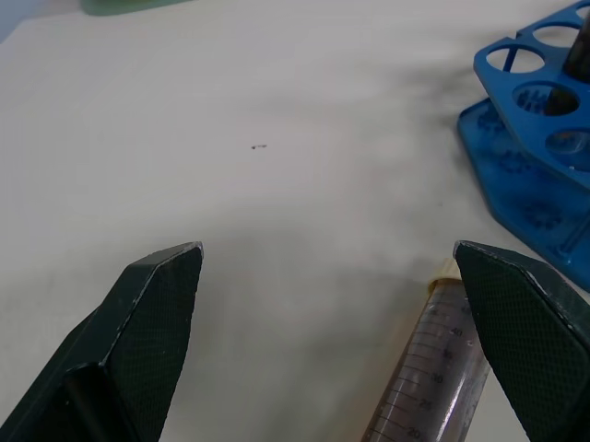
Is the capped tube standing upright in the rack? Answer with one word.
No
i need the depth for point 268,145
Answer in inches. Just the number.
9.1
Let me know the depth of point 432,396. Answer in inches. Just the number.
4.6
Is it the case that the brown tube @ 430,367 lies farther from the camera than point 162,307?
Yes
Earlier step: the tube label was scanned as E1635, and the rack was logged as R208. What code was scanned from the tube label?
The tube label was scanned as E1635.
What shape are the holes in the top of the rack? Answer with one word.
Round
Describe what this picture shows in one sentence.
Two dark gripper fingers are over a pale tabletop, with a capped, graduated tube lying near the right finger and a blue rack with holes at the upper right.
